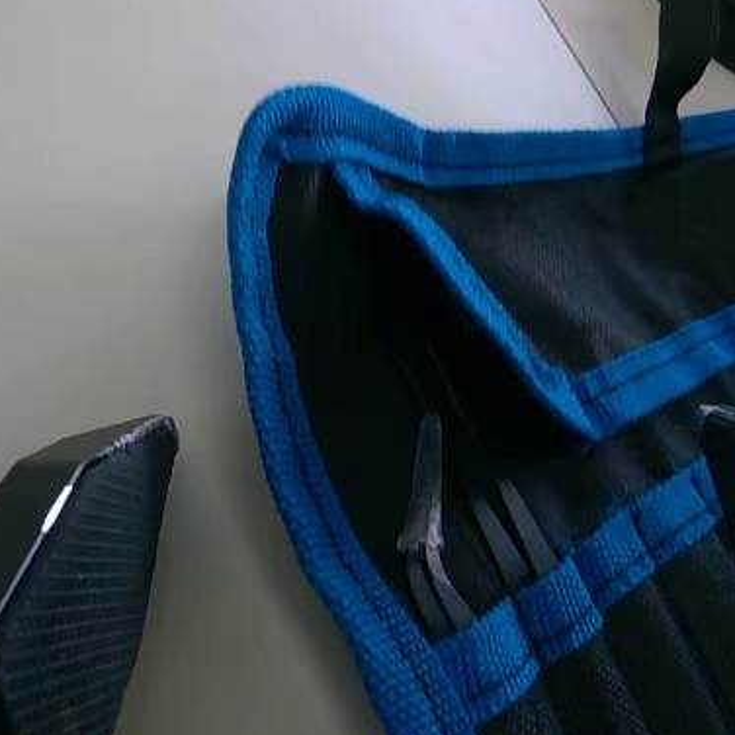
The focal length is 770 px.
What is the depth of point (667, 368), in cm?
15.0
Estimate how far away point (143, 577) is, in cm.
8.9
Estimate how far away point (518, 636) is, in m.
0.11
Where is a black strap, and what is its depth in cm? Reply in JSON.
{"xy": [698, 28], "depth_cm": 19.4}
